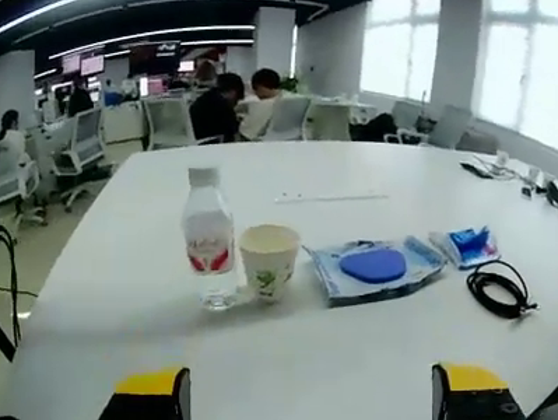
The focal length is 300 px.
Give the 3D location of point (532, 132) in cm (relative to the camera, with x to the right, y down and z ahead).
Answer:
(213.7, -76.1, 179.3)

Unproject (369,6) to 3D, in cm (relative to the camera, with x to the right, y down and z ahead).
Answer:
(137.3, -338.3, 383.7)

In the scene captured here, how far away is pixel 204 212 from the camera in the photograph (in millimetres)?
295

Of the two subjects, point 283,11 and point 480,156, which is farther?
point 283,11

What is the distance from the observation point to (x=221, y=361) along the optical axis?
10.98 inches

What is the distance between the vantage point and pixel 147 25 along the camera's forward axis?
4.76m

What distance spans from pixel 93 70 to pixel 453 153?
3.53 m

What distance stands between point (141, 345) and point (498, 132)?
2.96 metres

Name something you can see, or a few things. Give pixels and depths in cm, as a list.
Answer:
- counter (287, 361): 28.2 cm

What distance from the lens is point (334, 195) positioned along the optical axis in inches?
27.40

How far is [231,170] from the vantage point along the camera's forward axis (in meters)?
0.85

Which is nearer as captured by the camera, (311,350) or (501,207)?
(311,350)

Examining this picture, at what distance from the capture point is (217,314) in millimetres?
344

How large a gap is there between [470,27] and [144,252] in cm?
342.2

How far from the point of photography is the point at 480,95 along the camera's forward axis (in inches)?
90.25

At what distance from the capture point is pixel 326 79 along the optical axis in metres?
5.42

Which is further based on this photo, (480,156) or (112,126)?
(112,126)

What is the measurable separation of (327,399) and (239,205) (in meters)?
0.46
